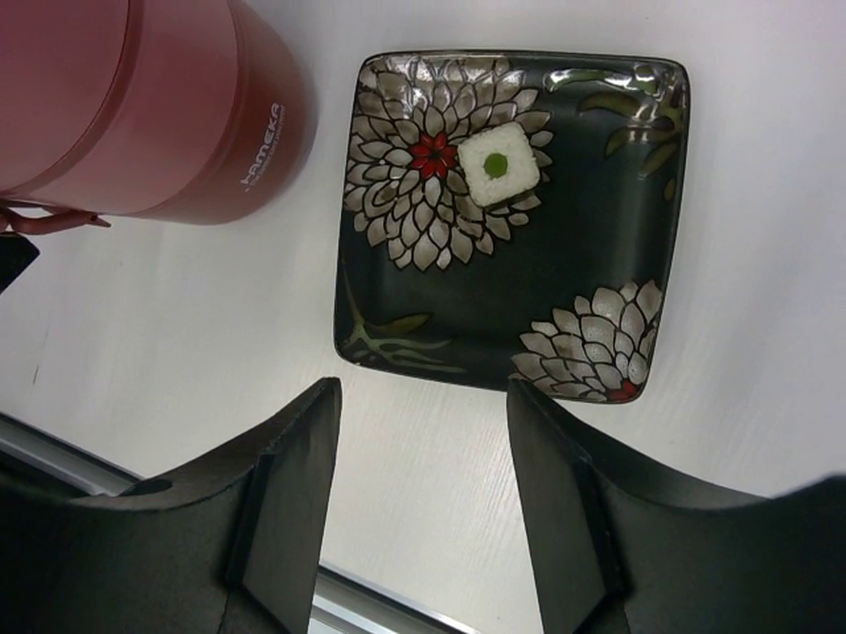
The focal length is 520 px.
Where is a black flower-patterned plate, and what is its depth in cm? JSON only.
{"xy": [538, 287], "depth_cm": 31.4}
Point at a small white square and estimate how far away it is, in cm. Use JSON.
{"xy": [497, 161], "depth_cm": 29.2}
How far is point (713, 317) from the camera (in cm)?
30.3
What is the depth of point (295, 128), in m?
0.31
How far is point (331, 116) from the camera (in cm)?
34.0
